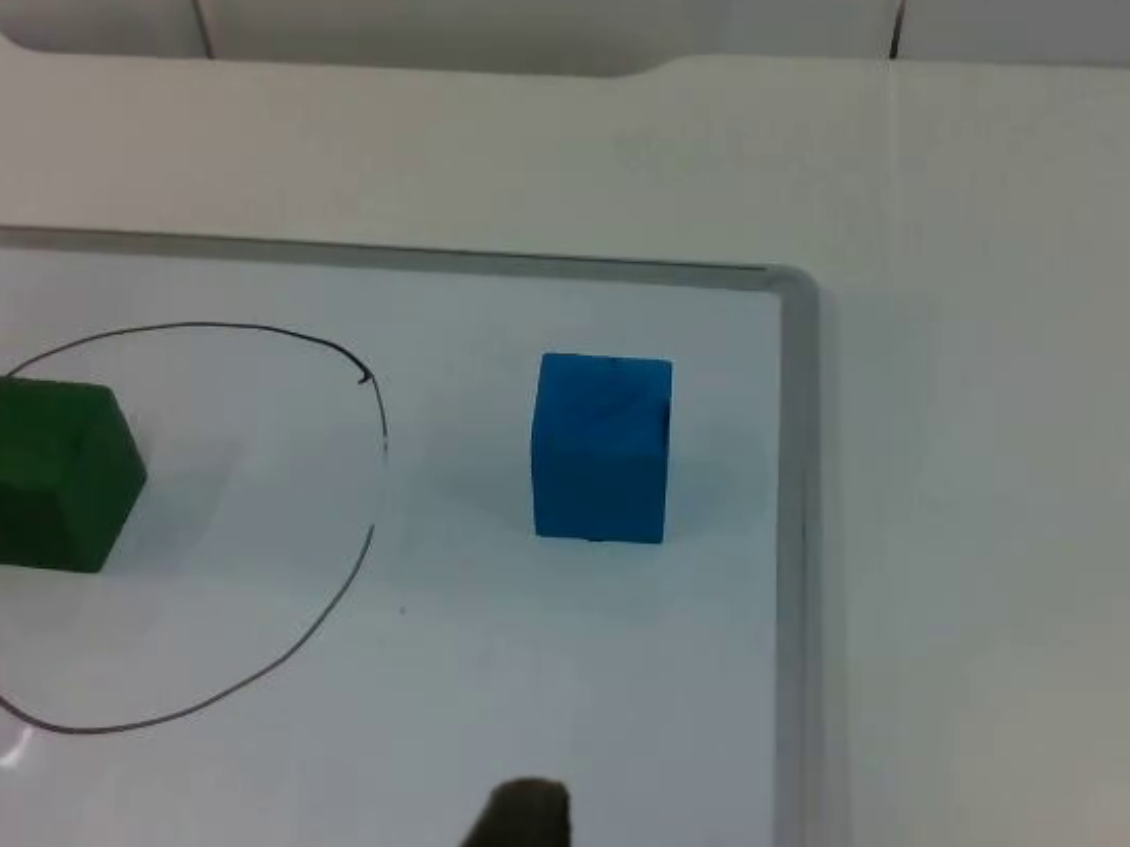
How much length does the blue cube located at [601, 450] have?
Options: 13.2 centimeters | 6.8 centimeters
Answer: 6.8 centimeters
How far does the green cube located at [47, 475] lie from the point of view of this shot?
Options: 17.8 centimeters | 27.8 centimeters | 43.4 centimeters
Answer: 43.4 centimeters
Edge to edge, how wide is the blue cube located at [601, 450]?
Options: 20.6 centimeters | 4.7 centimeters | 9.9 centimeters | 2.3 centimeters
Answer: 4.7 centimeters
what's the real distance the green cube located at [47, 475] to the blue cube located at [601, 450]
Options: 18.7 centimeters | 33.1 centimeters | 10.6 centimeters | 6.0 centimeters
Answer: 18.7 centimeters
